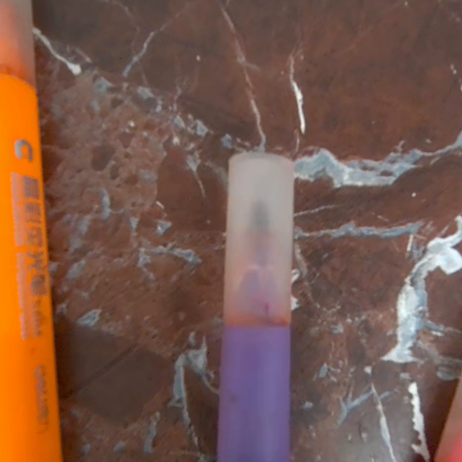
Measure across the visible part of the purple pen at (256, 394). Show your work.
Real size ≈ 1.5 cm
Endpoints: (220, 394), (289, 395)
Size in the image = √((289 - 220)² + (395 - 394)²) = 69 px
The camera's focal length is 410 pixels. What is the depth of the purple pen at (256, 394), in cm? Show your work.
Depth = focal length · real size / size in the image = 410 · 1.5 / 69 = 8.9 cm
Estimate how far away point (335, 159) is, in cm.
11.4
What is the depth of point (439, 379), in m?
0.112
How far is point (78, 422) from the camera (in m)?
0.107
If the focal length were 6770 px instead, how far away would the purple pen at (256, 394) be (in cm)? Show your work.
Depth = focal length · real size / size in the image = 6770 · 1.5 / 69 = 147.2 cm
